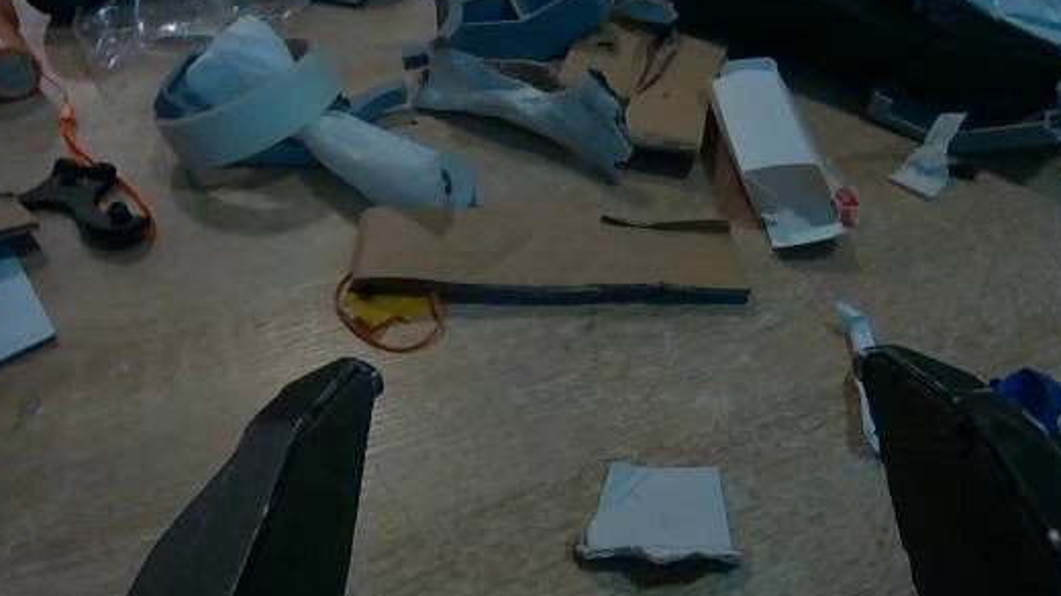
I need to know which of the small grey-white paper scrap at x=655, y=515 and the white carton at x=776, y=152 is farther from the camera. white carton
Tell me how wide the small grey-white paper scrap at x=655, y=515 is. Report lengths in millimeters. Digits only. 37
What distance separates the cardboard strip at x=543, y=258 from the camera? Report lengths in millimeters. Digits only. 310
